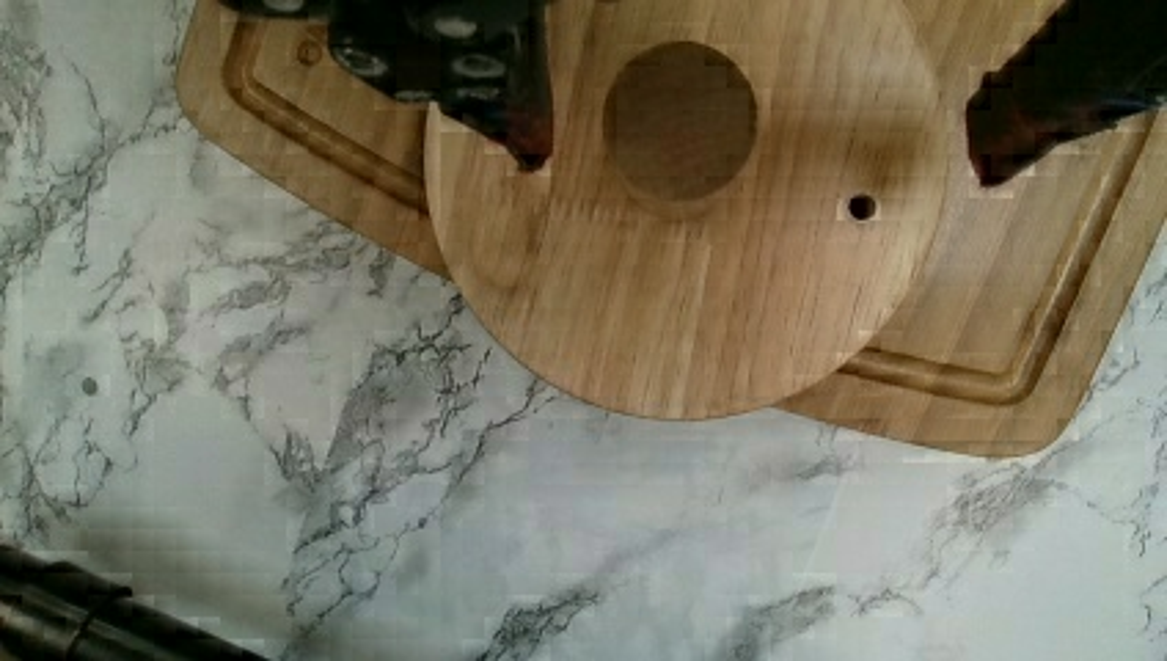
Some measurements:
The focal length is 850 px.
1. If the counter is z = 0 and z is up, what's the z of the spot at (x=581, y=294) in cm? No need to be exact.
4
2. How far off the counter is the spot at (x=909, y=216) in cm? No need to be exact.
5
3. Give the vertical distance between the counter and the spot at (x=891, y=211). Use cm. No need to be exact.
5
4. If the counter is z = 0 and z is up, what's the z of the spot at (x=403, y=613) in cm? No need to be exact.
0
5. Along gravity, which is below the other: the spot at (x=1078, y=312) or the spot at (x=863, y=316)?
spot at (x=1078, y=312)
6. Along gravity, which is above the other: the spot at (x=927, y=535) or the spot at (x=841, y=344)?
spot at (x=841, y=344)
